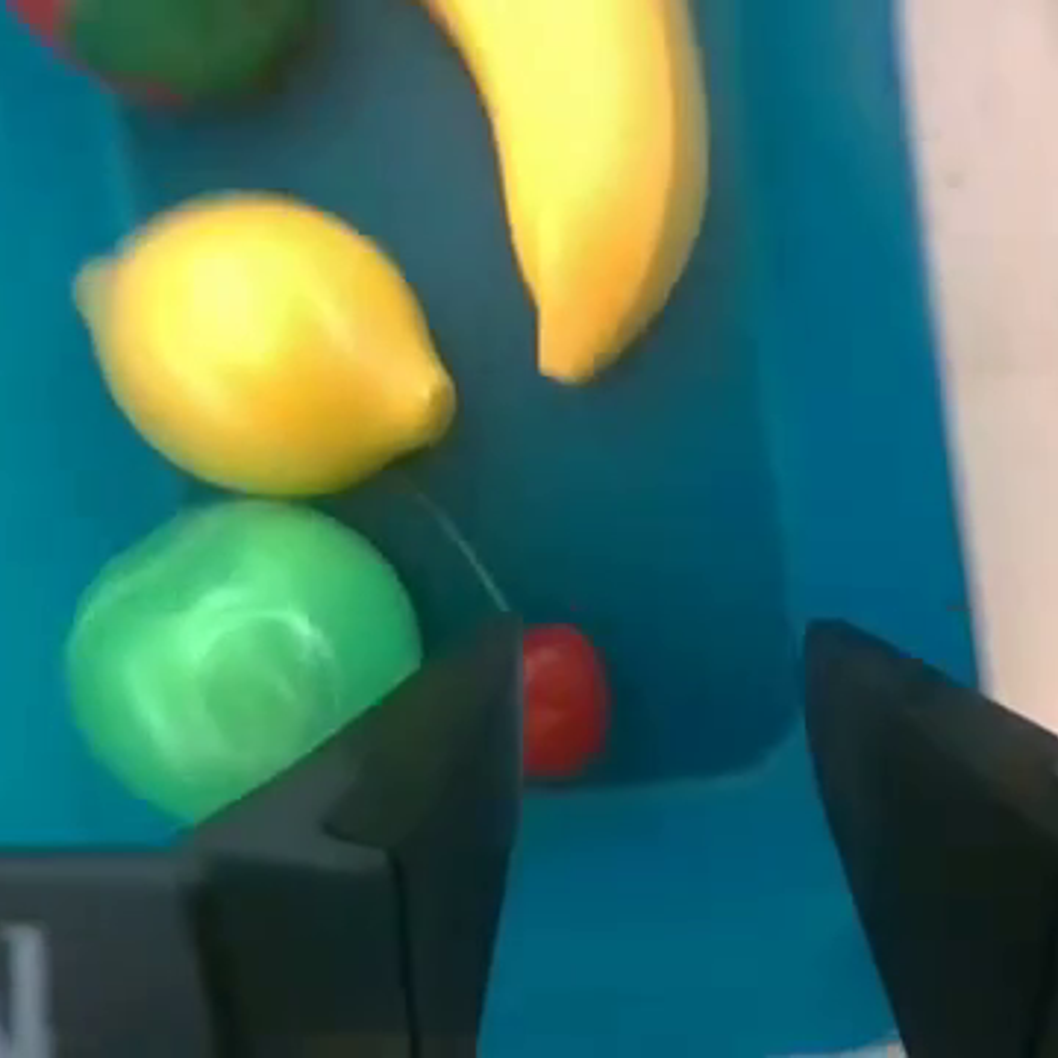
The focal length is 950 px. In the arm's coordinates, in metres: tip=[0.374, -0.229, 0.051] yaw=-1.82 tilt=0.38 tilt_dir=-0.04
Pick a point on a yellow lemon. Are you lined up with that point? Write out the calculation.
Yellow lemon: at (280, 383)
Going straight down, the gripper lands at: (653, 634)
Offset right in the image ≈ -0.051 m
Offset up in the image ≈ 0.038 m
Image right, in the arm's axes = (cos(yaw), sin(yaw)) = (cos(-1.82), sin(-1.82)) = (-0.247, -0.969)
Image up, in the arm's axes = (-sin(yaw), cos(yaw)) = (0.969, -0.247)
Move = offset right * image right + offset up * image up = -0.051 * (-0.247, -0.969) + 0.038 * (0.969, -0.247) = (0.049, 0.040) m
New position = tip + move = (0.374, -0.229) + (0.049, 0.040) = (0.423, -0.189) m
Length of the move = sqrt(0.049^2 + 0.040^2) = 0.063 m
Lined up (within 0.02 m)? 0.063 >= 0.02, so no
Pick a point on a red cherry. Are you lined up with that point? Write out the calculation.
Red cherry: at (565, 686)
Going straight down, the gripper lands at: (653, 634)
Offset right in the image ≈ -0.015 m
Offset up in the image ≈ -0.007 m
Image right, in the arm's axes = (cos(yaw), sin(yaw)) = (cos(-1.82), sin(-1.82)) = (-0.247, -0.969)
Image up, in the arm's axes = (-sin(yaw), cos(yaw)) = (0.969, -0.247)
Move = offset right * image right + offset up * image up = -0.015 * (-0.247, -0.969) + (-0.007) * (0.969, -0.247) = (-0.003, 0.016) m
New position = tip + move = (0.374, -0.229) + (-0.003, 0.016) = (0.371, -0.213) m
Length of the move = sqrt((-0.003)^2 + 0.016^2) = 0.016 m
Lined up (within 0.02 m)? 0.016 < 0.02, so yes
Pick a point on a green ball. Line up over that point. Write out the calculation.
Green ball: at (248, 633)
Going straight down, the gripper lands at: (653, 634)
Offset right in the image ≈ -0.055 m
Offset up in the image ≈ 0.004 m
Image right, in the arm's axes = (cos(yaw), sin(yaw)) = (cos(-1.82), sin(-1.82)) = (-0.247, -0.969)
Image up, in the arm's axes = (-sin(yaw), cos(yaw)) = (0.969, -0.247)
Move = offset right * image right + offset up * image up = -0.055 * (-0.247, -0.969) + 0.004 * (0.969, -0.247) = (0.017, 0.052) m
New position = tip + move = (0.374, -0.229) + (0.017, 0.052) = (0.391, -0.177) m
Length of the move = sqrt(0.017^2 + 0.052^2) = 0.055 m
Lined up to begin with (within 0.02 m)? 0.055 >= 0.02, so no
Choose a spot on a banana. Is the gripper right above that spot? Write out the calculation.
Banana: at (586, 63)
Going straight down, the gripper lands at: (653, 634)
Offset right in the image ≈ -0.010 m
Offset up in the image ≈ 0.082 m
Image right, in the arm's axes = (cos(yaw), sin(yaw)) = (cos(-1.82), sin(-1.82)) = (-0.247, -0.969)
Image up, in the arm's axes = (-sin(yaw), cos(yaw)) = (0.969, -0.247)
Move = offset right * image right + offset up * image up = -0.010 * (-0.247, -0.969) + 0.082 * (0.969, -0.247) = (0.082, -0.011) m
New position = tip + move = (0.374, -0.229) + (0.082, -0.011) = (0.456, -0.240) m
Length of the move = sqrt(0.082^2 + (-0.011)^2) = 0.083 m
Lined up (within 0.02 m)? 0.083 >= 0.02, so no
